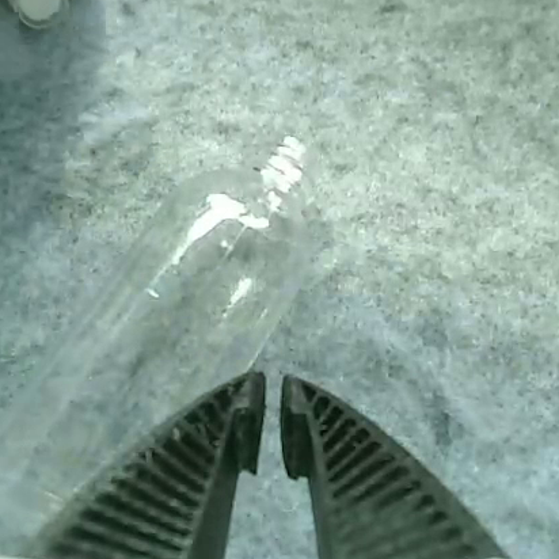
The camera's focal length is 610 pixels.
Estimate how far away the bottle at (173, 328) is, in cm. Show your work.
True span ≈ 13.2 cm
Opposite edges: (20, 529), (305, 156)
Apparent span = √((305 − 20)² + (529 − 156)²) = 469 px
Distance from the camera = focal length × true span / apparent span = 610 × 13.2 / 469 = 17.2 cm
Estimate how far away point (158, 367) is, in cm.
17.3
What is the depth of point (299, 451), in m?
0.116
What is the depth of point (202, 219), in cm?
18.9
